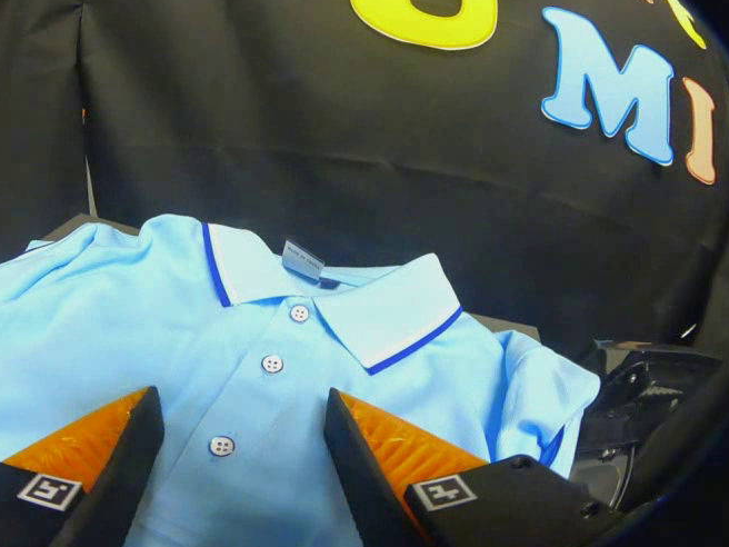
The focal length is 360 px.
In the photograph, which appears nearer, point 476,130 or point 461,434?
point 461,434

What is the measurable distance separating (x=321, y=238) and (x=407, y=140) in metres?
0.29

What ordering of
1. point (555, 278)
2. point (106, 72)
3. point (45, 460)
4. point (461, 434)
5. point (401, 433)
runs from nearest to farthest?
point (45, 460)
point (401, 433)
point (461, 434)
point (106, 72)
point (555, 278)

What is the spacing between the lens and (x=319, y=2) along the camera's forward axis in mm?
445

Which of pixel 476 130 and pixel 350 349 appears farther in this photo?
pixel 476 130

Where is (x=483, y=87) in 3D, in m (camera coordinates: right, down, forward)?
(0.256, -0.376, 0.557)

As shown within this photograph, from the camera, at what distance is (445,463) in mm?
94

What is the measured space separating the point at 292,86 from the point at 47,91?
0.46m

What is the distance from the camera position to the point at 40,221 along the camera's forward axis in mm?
465

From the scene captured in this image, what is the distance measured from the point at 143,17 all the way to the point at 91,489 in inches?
29.62

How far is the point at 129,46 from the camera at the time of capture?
1.379 ft

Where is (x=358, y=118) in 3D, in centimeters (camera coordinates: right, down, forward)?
(0.5, -31.7, 59.5)

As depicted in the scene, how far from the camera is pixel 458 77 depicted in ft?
1.80

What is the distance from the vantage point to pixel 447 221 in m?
0.72

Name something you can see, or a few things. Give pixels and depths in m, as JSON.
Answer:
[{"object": "shirt", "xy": [198, 366], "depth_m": 0.149}]

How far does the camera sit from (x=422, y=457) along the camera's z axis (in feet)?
0.32

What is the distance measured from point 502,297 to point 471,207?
0.27m

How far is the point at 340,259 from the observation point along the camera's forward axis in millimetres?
780
